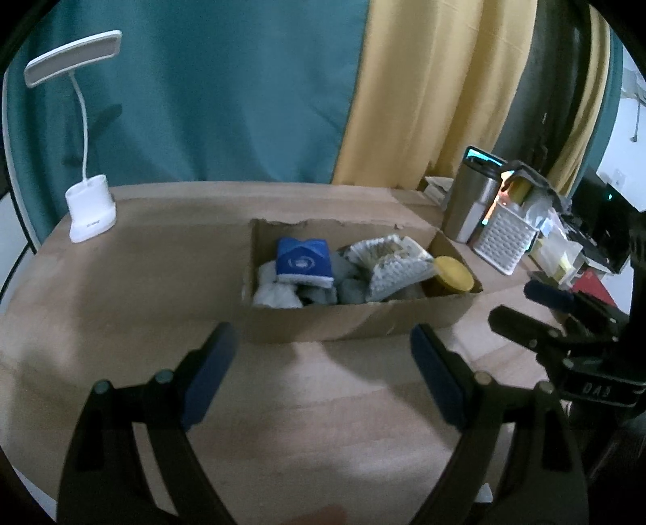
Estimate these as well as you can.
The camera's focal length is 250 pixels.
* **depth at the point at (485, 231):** 38.7 centimeters
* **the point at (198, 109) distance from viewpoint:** 34.6 centimeters
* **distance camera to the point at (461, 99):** 45.3 centimeters
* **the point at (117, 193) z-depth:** 38.5 centimeters
